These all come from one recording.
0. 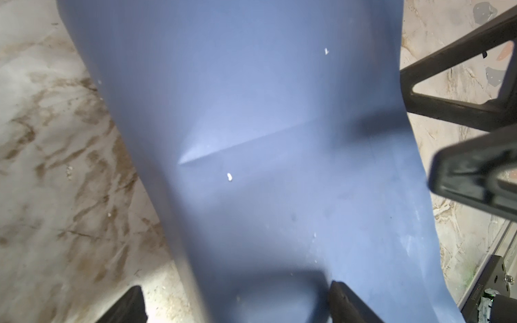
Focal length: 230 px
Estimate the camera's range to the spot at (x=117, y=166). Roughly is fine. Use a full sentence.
The z-distance from the camera to the spot at (x=117, y=166) is 12 centimetres.
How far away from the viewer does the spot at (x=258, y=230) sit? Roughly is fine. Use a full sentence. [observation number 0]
Along the camera's viewing axis, the spot at (x=258, y=230) is 8 centimetres out.
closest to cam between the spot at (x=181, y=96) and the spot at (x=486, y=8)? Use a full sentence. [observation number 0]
Between the spot at (x=181, y=96) and the spot at (x=486, y=8), the one more in the foreground is the spot at (x=181, y=96).
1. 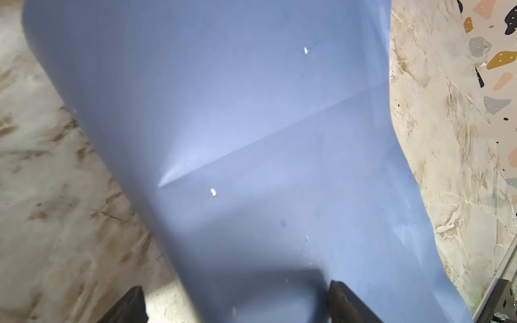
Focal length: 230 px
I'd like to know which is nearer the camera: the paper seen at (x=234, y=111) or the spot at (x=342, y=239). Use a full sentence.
For the paper seen at (x=234, y=111) versus the spot at (x=342, y=239), closer to the camera is the paper seen at (x=234, y=111).
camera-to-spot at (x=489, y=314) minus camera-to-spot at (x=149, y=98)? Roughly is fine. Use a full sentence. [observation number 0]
The depth gap between the spot at (x=149, y=98) and the farther spot at (x=489, y=314) is 27 centimetres.
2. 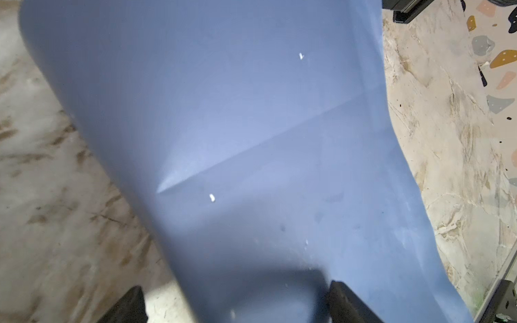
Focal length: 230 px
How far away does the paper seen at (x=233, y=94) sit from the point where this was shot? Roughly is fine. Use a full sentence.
The paper seen at (x=233, y=94) is at a depth of 7 centimetres.
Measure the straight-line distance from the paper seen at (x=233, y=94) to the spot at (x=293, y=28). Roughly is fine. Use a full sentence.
Going straight from the paper seen at (x=233, y=94) to the spot at (x=293, y=28) covers 3 centimetres.
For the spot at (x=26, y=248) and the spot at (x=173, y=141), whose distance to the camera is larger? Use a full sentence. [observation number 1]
For the spot at (x=26, y=248) versus the spot at (x=173, y=141), the deeper object is the spot at (x=26, y=248).
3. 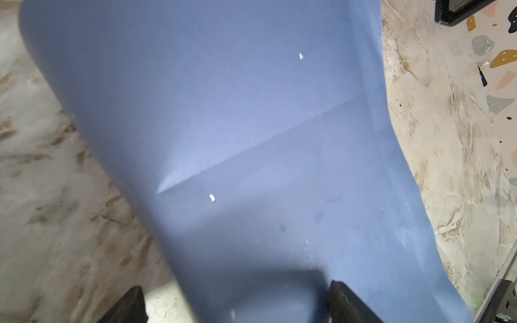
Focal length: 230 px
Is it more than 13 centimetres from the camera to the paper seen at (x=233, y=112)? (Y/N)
N
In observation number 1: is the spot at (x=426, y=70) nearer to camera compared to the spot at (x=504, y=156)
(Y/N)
Y
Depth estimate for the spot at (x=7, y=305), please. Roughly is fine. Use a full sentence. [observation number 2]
The spot at (x=7, y=305) appears at a camera distance of 9 centimetres.
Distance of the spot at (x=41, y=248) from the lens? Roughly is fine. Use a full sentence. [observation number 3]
The range from the camera to the spot at (x=41, y=248) is 10 centimetres.
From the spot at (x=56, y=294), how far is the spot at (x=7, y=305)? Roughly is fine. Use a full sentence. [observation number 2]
The spot at (x=56, y=294) and the spot at (x=7, y=305) sit about 2 centimetres from each other.
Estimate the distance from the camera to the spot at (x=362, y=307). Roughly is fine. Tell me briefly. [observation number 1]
The spot at (x=362, y=307) is at a depth of 8 centimetres.
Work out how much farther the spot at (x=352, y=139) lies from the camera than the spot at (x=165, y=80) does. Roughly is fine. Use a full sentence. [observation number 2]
How much farther the spot at (x=352, y=139) is than the spot at (x=165, y=80) from the camera: 4 centimetres.
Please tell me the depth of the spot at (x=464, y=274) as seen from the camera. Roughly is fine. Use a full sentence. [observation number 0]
The distance between the lens and the spot at (x=464, y=274) is 35 centimetres.
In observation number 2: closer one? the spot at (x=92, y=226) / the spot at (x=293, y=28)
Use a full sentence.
Out of the spot at (x=92, y=226) and the spot at (x=293, y=28), closest to the camera is the spot at (x=293, y=28).
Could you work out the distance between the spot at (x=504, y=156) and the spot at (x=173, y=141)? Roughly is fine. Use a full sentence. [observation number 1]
The direct distance between the spot at (x=504, y=156) and the spot at (x=173, y=141) works out to 70 centimetres.
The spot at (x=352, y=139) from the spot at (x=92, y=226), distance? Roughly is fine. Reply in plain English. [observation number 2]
Straight-line distance, the spot at (x=352, y=139) to the spot at (x=92, y=226): 14 centimetres.
